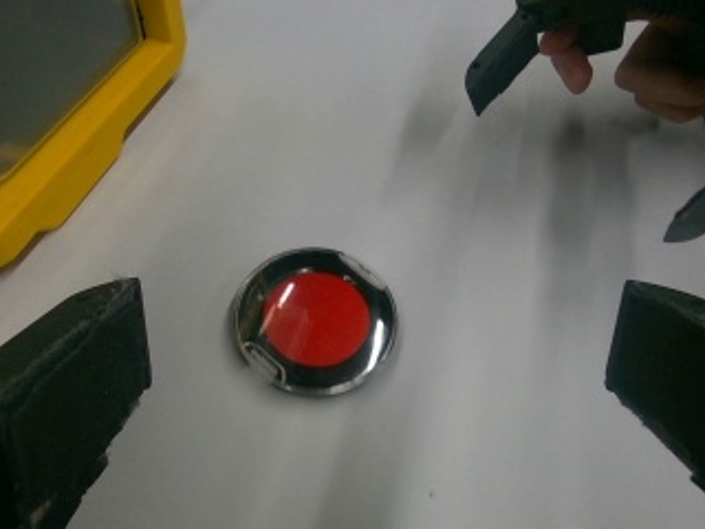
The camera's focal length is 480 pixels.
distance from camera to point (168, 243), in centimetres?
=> 20.5 centimetres
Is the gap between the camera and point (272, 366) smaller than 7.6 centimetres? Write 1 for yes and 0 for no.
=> 0
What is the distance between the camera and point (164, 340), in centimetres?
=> 17.9 centimetres
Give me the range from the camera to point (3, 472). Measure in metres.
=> 0.054 metres
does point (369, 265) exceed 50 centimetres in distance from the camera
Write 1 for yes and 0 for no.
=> 0
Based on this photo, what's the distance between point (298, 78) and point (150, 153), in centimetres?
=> 9.9 centimetres
